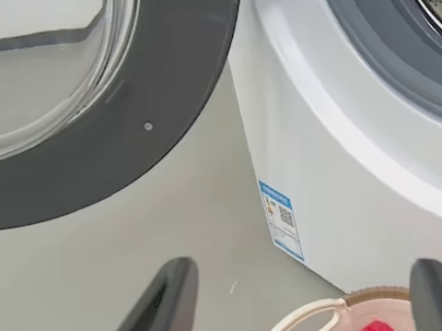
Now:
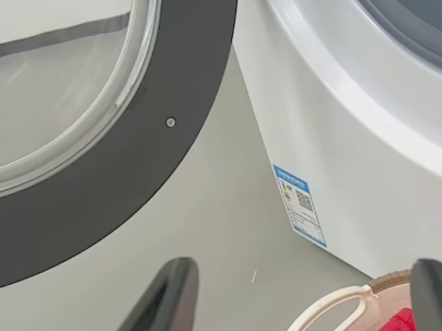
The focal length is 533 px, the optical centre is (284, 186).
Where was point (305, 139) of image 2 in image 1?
[291, 159]
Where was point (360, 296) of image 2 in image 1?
[334, 308]
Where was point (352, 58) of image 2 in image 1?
[341, 89]
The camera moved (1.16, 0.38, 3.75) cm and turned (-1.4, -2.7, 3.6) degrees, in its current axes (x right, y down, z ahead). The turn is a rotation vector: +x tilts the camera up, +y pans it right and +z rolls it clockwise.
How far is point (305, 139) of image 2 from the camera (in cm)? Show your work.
In image 1: (291, 159)
Lens distortion: small
With the camera's turn undone = (291, 159) rotated by (1.4, 2.7, -3.6) degrees = (314, 145)
Disparity in x = 314 - 305 = 9 px, too small to triangulate
Depth ≈ 58.4 cm
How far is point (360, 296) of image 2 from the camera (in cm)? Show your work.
In image 1: (334, 308)
Lens distortion: small
With the camera's turn undone = (334, 308) rotated by (1.4, 2.7, -3.6) degrees = (366, 291)
Disparity in x = 366 - 360 = 6 px, too small to triangulate
Depth ≈ 47.0 cm
